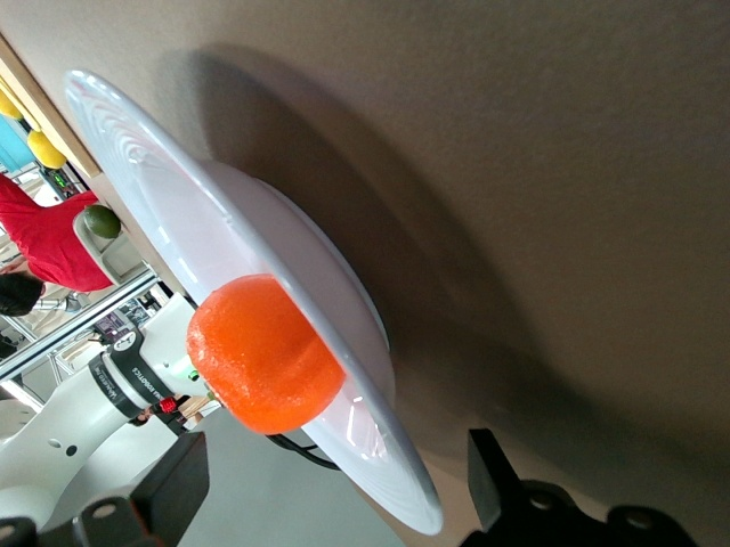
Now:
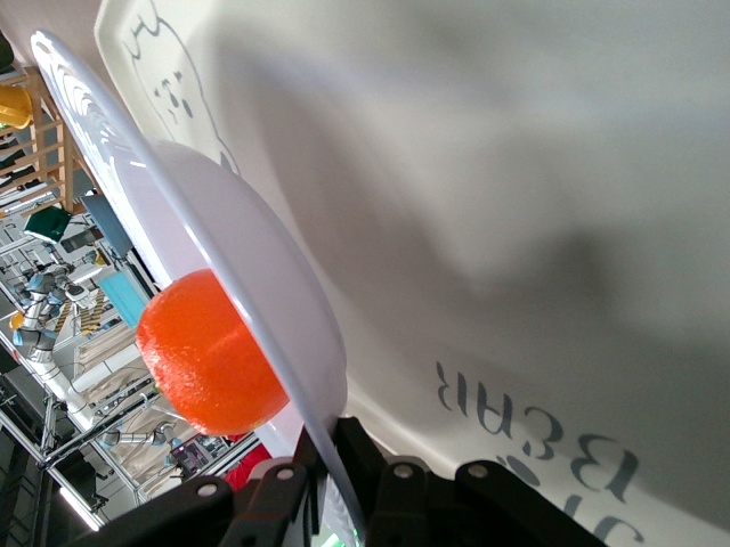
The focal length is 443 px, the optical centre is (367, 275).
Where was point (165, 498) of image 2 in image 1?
on the gripper
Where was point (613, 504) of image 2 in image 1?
out of view
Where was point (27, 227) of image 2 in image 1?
out of view
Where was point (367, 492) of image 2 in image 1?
on the gripper
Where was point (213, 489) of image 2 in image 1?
on the gripper
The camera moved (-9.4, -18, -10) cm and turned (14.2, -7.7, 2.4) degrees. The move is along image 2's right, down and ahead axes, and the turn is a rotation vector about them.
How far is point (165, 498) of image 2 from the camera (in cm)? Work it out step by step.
Match in image 1: it moves with the camera, so can't triangulate
Estimated depth ≈ 10.6 cm
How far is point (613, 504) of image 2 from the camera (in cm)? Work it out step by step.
Match in image 1: out of view, so can't triangulate
Estimated depth ≈ 13.6 cm
